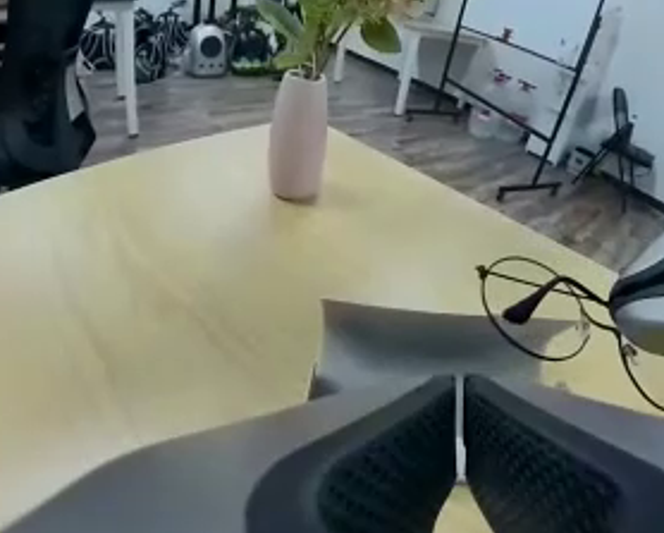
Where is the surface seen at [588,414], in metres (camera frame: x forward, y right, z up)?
(0.071, 0.058, -0.039)

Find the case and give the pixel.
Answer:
[390,340]

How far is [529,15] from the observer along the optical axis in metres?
1.797

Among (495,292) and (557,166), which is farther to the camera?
(557,166)

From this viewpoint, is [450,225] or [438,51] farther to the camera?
[438,51]

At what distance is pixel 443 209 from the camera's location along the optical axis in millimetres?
414

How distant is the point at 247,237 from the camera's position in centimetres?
35.4

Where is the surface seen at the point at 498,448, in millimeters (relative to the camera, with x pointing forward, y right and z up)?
(89, 41, -51)

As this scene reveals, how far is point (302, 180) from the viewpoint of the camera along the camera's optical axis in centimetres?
38.5

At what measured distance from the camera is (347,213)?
0.392 meters

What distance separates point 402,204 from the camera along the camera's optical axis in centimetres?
41.7

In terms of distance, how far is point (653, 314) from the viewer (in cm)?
10.5

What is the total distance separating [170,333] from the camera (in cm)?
27.1

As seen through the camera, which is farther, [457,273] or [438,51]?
[438,51]

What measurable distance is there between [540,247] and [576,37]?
2.104 m

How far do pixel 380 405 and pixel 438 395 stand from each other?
18 mm

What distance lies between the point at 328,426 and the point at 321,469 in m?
0.017

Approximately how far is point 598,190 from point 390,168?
2993mm
